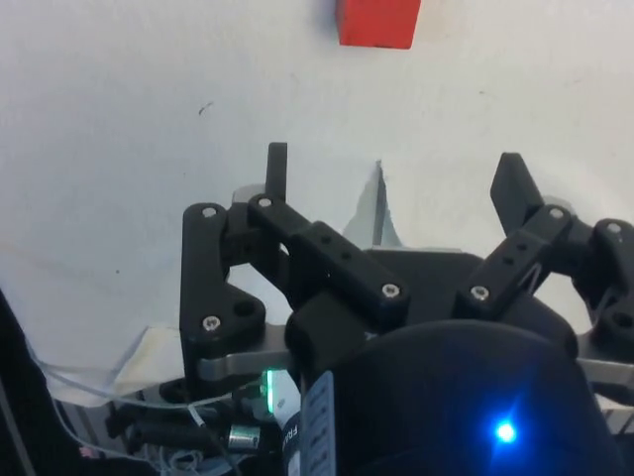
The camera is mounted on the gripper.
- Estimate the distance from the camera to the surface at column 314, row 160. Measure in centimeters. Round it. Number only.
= 53
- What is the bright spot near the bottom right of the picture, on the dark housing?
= A glowing blue light
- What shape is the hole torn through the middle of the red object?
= There's no hole visible in it.
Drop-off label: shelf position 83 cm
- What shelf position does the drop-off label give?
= The label gives a shelf position of 83 cm.
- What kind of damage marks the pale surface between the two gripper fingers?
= A jagged tear
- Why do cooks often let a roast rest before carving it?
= Resting helps the meat hold on to its juices when it is cut.
